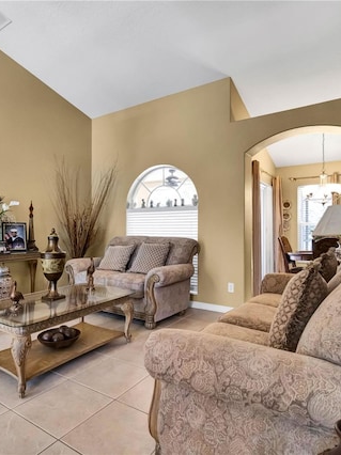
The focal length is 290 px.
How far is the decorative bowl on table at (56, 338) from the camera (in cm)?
243.2
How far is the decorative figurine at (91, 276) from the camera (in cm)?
305.8
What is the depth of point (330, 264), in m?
1.829
